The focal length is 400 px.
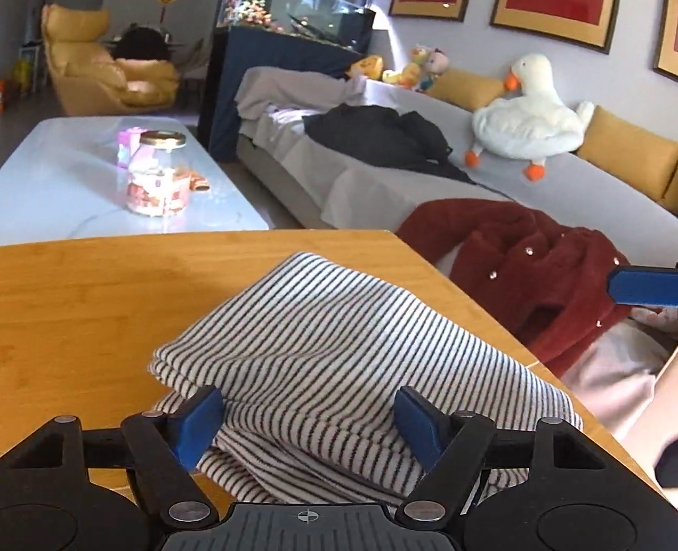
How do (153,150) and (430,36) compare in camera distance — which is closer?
(153,150)

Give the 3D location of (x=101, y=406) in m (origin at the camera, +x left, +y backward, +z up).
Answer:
(0.134, -0.189, -0.074)

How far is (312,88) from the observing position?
220.7cm

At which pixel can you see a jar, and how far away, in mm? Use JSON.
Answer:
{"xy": [156, 171], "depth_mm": 625}

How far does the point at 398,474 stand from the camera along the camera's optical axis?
0.393ft

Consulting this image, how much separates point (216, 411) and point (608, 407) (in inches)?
29.29

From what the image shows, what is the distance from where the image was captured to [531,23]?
1.460 m

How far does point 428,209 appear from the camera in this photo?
39.71 inches

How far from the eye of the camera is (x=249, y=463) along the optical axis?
0.131m

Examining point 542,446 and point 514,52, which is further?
point 514,52

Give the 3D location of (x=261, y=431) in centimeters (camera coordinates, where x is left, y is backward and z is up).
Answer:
(2.6, -12.9, -5.4)

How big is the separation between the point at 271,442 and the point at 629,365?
746mm

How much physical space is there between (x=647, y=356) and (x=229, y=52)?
7.916 feet

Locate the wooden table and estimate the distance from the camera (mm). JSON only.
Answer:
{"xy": [12, 331], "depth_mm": 206}

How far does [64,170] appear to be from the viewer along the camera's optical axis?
0.757m

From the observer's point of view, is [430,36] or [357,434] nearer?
[357,434]

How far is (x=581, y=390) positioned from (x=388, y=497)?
699mm

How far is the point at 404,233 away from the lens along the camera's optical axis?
1.034m

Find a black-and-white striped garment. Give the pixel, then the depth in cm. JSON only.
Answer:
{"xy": [332, 363], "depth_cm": 15.3}

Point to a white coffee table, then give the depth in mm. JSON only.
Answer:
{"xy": [55, 187], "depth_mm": 670}

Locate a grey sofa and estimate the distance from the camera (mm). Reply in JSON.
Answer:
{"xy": [572, 198], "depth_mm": 1252}

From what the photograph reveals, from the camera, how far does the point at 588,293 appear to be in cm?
63.5

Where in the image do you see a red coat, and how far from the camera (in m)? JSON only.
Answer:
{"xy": [534, 267], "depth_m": 0.718}
